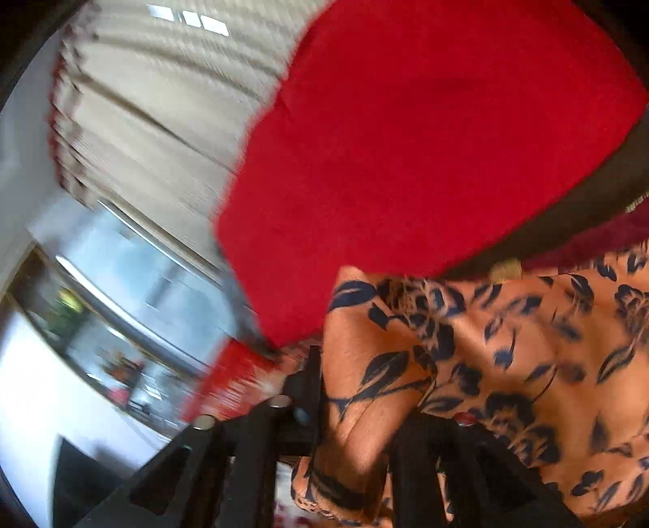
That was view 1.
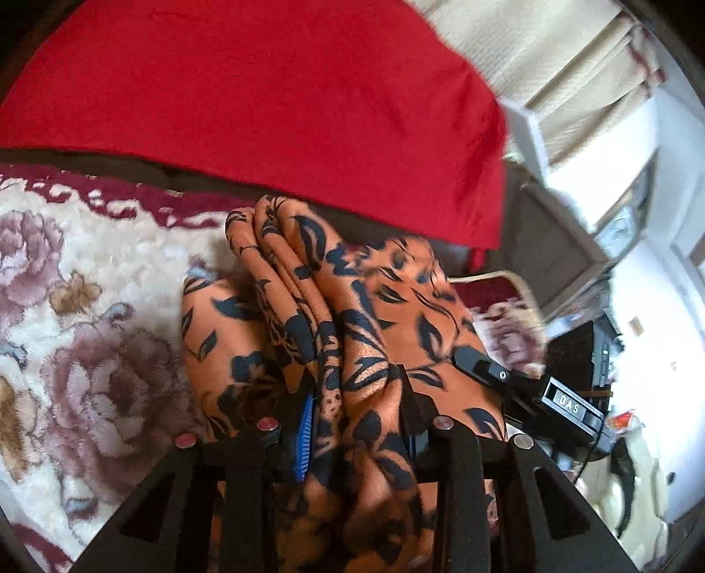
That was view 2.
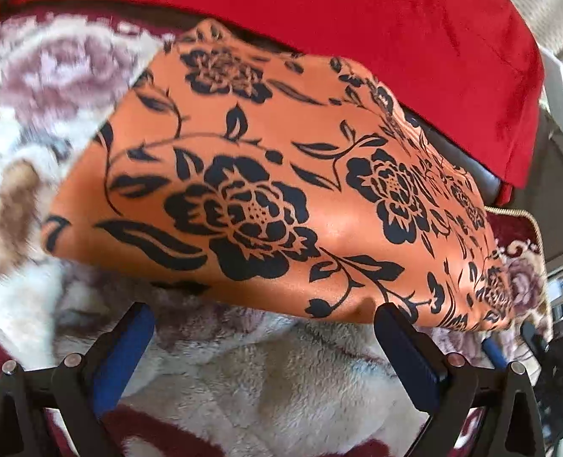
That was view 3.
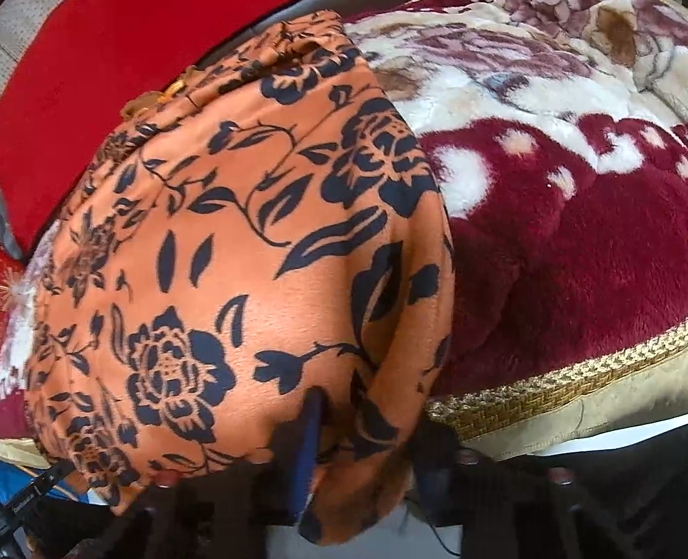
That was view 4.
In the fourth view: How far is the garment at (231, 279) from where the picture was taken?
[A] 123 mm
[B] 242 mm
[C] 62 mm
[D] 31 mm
A
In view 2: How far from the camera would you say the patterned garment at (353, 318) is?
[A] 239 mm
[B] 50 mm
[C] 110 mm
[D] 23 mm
C
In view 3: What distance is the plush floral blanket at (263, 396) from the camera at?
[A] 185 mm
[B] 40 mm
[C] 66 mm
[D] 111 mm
D
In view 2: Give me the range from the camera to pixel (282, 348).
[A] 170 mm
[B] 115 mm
B
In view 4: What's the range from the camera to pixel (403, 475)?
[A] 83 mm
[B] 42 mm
A
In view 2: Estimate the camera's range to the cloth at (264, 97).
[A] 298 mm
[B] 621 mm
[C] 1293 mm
A
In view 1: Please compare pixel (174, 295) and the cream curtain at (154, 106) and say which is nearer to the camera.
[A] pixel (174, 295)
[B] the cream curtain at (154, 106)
B
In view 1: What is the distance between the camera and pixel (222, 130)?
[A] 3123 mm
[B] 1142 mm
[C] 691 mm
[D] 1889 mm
C
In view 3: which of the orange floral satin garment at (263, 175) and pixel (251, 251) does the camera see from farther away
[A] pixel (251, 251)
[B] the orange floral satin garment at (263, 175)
B
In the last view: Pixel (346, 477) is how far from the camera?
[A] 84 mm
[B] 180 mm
A
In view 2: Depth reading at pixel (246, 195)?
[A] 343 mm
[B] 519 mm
A
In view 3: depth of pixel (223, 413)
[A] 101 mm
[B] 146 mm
A
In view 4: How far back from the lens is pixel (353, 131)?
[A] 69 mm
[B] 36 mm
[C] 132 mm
C
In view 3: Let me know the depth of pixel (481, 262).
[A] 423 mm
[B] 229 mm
B
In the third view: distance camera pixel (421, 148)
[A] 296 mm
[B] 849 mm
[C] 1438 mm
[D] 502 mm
A
